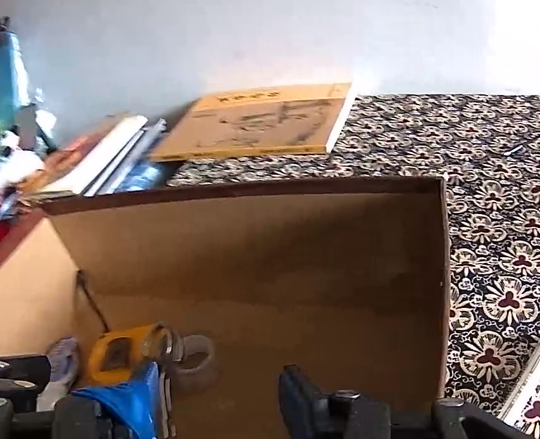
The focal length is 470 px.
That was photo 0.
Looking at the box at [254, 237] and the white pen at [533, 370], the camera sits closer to the white pen.
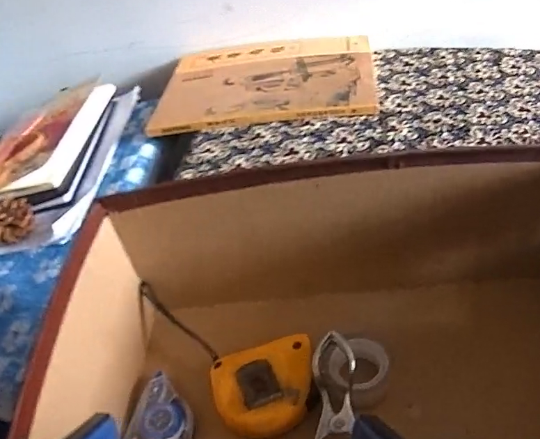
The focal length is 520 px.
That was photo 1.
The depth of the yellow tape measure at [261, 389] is 29.5 centimeters.
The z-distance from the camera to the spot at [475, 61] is 60.2 centimeters.
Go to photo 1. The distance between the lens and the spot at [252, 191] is 31.1 centimeters.
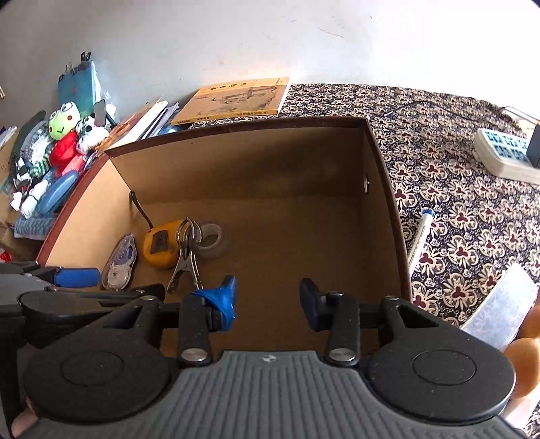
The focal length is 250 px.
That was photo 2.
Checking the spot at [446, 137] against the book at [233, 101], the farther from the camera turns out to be the book at [233, 101].
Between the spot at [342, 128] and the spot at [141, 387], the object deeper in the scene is the spot at [342, 128].
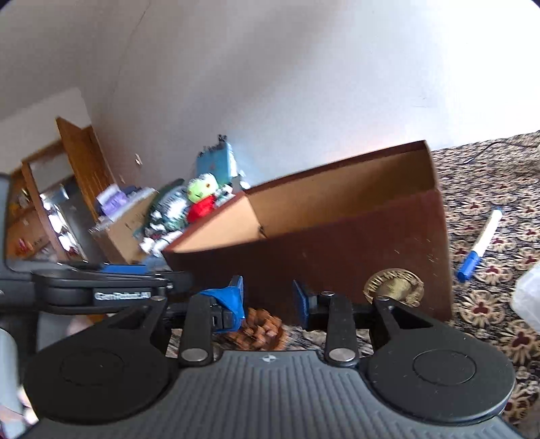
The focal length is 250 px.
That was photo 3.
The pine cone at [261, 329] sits 21.0 centimeters from the camera.
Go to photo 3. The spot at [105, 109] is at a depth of 168.0 centimeters.
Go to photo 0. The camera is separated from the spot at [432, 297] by 33.3 centimeters.
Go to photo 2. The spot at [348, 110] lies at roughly 45.2 centimeters from the camera.
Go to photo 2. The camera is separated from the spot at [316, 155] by 26.6 centimeters.
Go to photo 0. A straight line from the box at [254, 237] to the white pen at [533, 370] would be 21.9 centimeters long.
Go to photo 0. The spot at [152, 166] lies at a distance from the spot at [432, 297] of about 47.4 centimeters.
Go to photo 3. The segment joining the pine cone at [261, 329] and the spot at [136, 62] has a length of 163.3 centimeters.
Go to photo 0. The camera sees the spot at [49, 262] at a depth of 39.3 centimeters.
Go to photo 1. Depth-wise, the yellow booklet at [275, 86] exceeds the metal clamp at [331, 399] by 32.0 centimeters.
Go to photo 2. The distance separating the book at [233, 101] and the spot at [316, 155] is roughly 36.0 centimeters.
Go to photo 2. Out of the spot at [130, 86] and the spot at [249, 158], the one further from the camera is the spot at [130, 86].
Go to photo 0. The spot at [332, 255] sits 33.9 centimeters from the camera.
